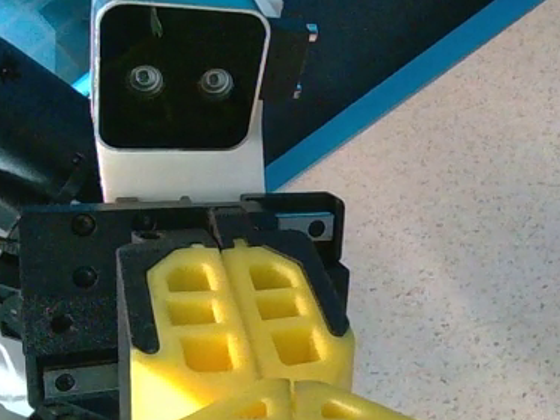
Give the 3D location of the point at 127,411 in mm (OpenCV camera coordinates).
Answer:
(-35, 46, 135)

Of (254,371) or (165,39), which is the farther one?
(165,39)

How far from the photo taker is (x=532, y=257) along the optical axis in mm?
429

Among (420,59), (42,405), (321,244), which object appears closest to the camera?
(42,405)

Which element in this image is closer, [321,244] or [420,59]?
[321,244]

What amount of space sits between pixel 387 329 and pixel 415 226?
0.338 feet

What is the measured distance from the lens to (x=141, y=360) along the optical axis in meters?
0.120

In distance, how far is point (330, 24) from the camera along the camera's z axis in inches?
26.59

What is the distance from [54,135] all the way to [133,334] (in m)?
0.125

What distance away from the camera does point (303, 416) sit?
0.076 m

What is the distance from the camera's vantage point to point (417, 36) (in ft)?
2.329

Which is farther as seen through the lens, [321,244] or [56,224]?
[321,244]

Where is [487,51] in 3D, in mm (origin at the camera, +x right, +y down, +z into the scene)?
(226, -172, 626)

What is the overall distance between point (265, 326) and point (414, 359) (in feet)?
1.058

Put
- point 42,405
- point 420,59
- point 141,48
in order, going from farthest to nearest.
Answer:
point 420,59
point 42,405
point 141,48

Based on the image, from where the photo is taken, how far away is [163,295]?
136 mm

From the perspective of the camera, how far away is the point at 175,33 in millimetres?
142

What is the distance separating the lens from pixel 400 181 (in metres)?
0.566

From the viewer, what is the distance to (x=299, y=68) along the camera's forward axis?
16.2 cm

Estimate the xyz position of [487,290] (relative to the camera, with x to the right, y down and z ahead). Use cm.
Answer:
(15.4, 6.0, 43.2)

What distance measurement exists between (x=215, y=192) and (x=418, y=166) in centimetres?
41.2

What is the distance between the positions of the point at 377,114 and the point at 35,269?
0.567 metres

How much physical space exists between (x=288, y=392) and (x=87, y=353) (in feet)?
0.347
